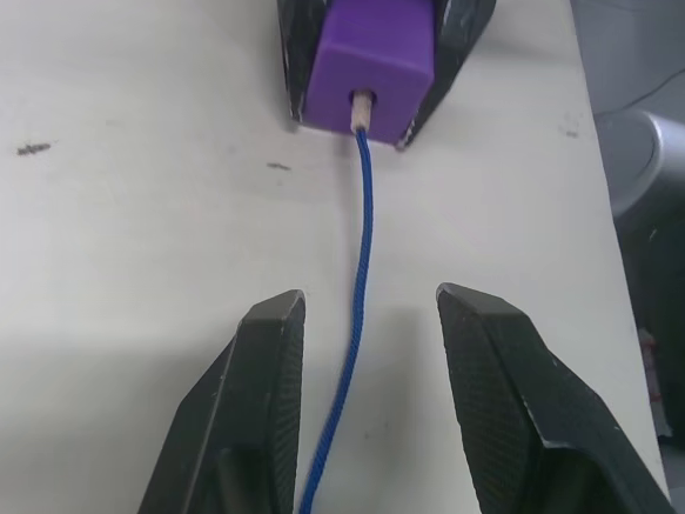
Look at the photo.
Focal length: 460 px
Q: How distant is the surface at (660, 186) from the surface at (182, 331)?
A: 31.9 cm
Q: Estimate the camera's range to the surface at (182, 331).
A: 10.7 cm
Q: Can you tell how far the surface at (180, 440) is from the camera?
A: 6.1 cm
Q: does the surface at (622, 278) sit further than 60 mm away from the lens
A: yes
